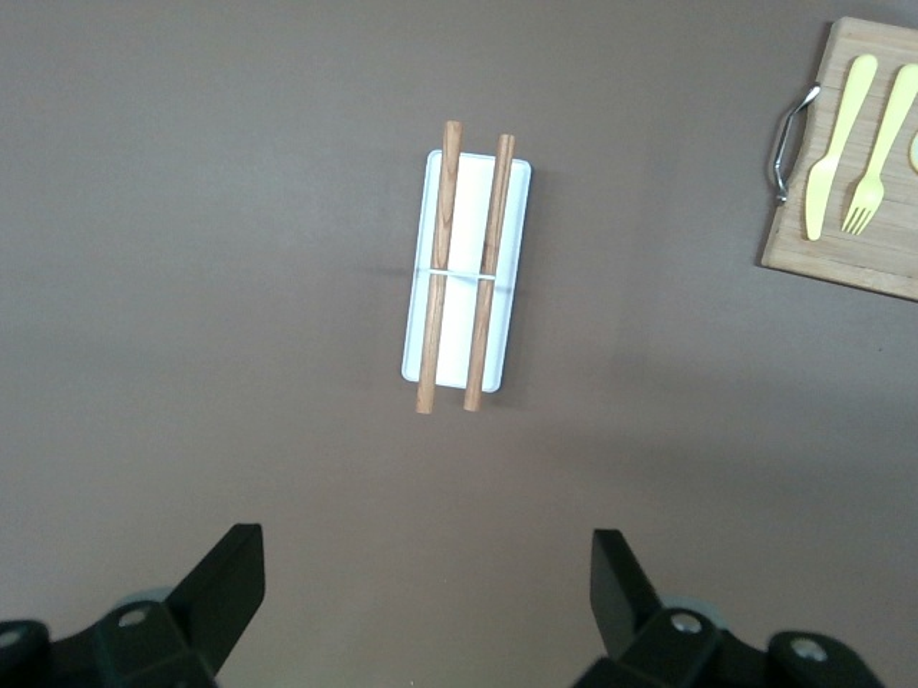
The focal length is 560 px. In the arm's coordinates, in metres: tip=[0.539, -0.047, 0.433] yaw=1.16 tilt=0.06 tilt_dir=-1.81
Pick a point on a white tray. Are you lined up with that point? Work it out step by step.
White tray: at (476, 168)
Going straight down, the gripper lands at: (473, 383)
Gap right in the image ~ 0.004 m
Gap up in the image ~ 0.202 m
Image right, in the arm's axes = (cos(yaw), sin(yaw)) = (cos(1.16), sin(1.16)) = (0.399, 0.917)
Image up, in the arm's axes = (-sin(yaw), cos(yaw)) = (-0.917, 0.399)
Move = gap right * image right + gap up * image up = 0.004 * (0.399, 0.917) + 0.202 * (-0.917, 0.399) = (-0.184, 0.084) m
New position = tip + move = (0.539, -0.047) + (-0.184, 0.084) = (0.355, 0.037) m
Distance to move = sqrt((-0.184)**2 + 0.084**2) = 0.202 m
Lined up (within 0.02 m)? 0.202 >= 0.02, so no
